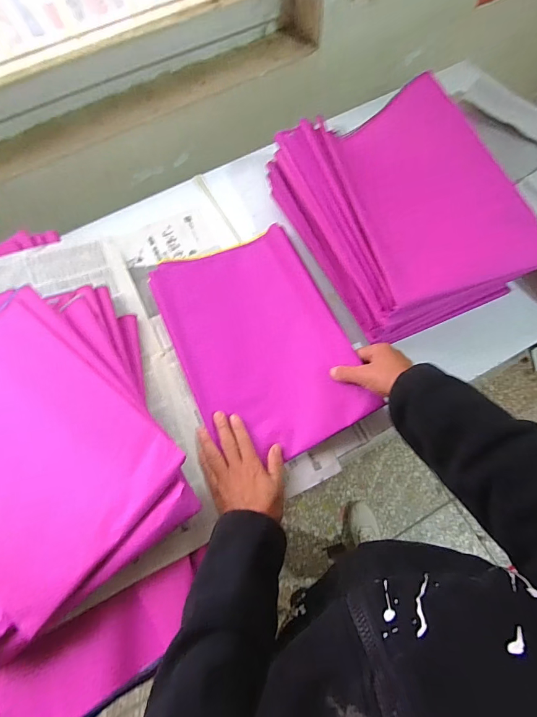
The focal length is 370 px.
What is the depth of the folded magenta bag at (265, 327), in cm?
56.8
